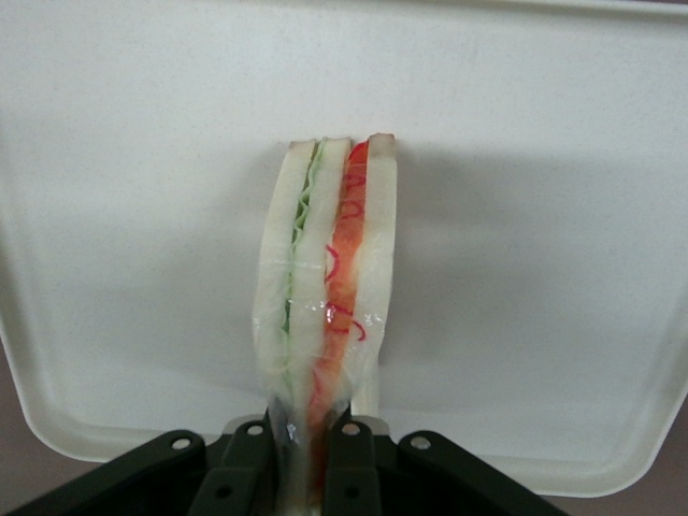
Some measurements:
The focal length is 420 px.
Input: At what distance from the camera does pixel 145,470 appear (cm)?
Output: 9.9cm
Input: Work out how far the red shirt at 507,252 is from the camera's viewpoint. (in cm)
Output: No red shirt in this image
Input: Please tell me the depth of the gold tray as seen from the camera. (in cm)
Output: Gold tray not found
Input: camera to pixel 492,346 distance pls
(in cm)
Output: 23.3cm
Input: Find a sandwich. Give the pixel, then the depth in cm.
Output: 328,291, 13.8cm
